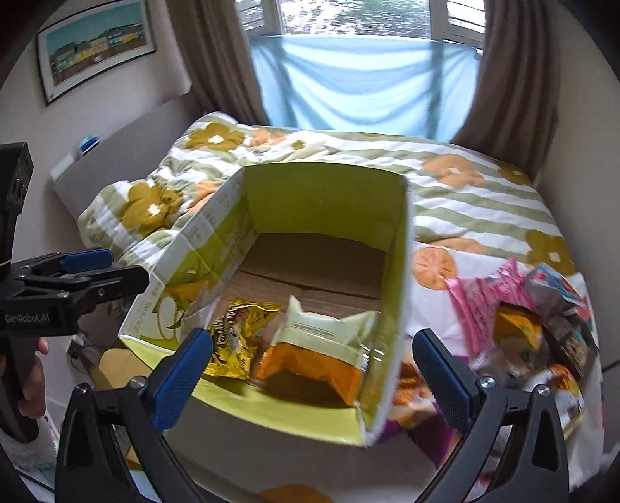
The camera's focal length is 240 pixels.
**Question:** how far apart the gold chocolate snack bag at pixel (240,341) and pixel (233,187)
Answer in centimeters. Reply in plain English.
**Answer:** The distance from the gold chocolate snack bag at pixel (240,341) to pixel (233,187) is 23.2 cm.

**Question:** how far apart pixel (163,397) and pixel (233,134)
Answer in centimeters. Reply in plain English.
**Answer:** The distance from pixel (163,397) to pixel (233,134) is 140.8 cm.

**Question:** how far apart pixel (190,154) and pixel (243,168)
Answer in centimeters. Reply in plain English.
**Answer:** The distance from pixel (190,154) to pixel (243,168) is 90.4 cm.

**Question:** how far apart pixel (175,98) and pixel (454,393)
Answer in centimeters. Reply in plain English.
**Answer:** The distance from pixel (175,98) to pixel (454,393) is 179.7 cm.

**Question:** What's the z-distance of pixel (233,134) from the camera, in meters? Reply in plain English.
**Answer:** The range from the camera to pixel (233,134) is 1.165 m.

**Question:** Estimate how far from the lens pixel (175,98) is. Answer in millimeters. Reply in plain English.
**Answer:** The distance between the lens and pixel (175,98) is 1090 mm.

